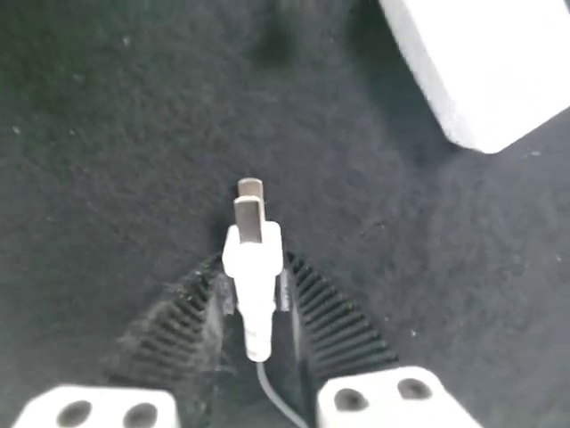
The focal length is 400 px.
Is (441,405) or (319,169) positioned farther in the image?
(319,169)

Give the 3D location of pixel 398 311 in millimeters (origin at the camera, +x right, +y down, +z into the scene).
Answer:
(37, 33, 127)

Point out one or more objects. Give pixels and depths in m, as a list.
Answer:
- white two-prong plug [253, 245]: 0.107 m
- white rectangular block [471, 62]: 0.089 m

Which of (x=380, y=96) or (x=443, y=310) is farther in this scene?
(x=443, y=310)

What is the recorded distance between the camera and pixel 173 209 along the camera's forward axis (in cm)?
11.0

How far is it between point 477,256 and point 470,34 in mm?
66

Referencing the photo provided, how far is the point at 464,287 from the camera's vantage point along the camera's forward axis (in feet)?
0.42

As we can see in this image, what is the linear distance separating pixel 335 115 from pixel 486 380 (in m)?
0.11

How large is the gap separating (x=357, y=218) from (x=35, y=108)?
8.8cm

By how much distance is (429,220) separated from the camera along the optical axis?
11.8 cm

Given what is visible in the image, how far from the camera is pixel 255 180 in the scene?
10.9 centimetres

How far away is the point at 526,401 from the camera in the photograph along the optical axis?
145 mm

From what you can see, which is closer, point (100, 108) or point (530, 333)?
point (100, 108)

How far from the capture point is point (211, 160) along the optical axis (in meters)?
0.11

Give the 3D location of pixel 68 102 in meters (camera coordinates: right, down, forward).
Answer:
(-0.052, -0.026, 0.100)

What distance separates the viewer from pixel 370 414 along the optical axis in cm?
7.1

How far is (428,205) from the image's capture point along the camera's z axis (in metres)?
0.12

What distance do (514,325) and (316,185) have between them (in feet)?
0.28
